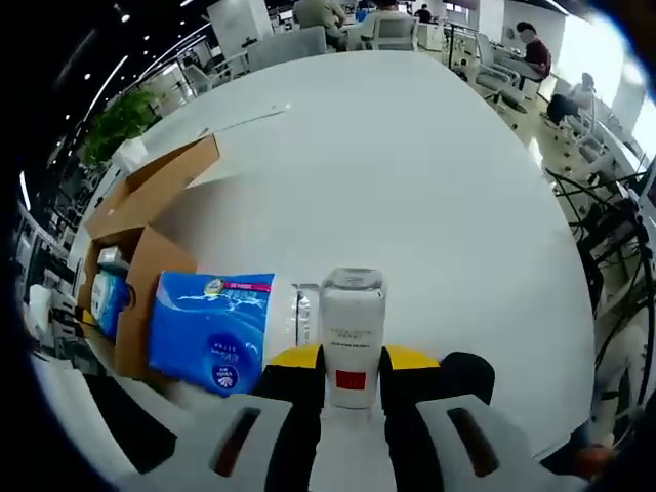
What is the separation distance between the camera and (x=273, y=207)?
24.8 centimetres

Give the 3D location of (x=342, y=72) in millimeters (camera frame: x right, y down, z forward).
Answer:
(-5, -514, 464)

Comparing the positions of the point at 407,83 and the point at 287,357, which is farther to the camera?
the point at 407,83

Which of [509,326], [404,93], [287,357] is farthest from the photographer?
[404,93]

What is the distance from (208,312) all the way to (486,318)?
229mm

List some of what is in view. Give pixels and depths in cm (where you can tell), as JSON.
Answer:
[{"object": "plant", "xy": [118, 123]}, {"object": "blue soft pack", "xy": [210, 328], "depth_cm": 12.1}, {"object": "white table", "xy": [410, 174], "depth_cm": 24.4}, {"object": "upright white bottle", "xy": [352, 323], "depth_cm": 8.8}]

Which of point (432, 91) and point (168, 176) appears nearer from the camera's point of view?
point (168, 176)

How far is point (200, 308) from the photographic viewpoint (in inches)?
5.08

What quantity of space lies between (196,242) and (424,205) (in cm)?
29.3

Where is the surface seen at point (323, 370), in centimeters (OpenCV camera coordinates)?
(-1.1, 5.9, 9.6)

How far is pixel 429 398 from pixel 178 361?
0.545 ft

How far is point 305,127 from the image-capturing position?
1.065 feet

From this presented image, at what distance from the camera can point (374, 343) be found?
9.0cm

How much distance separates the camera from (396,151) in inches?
10.53

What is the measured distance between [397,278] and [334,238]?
73 mm

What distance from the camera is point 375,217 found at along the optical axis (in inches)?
8.73

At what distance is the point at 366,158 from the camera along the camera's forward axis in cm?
26.6

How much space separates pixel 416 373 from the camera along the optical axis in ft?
0.251
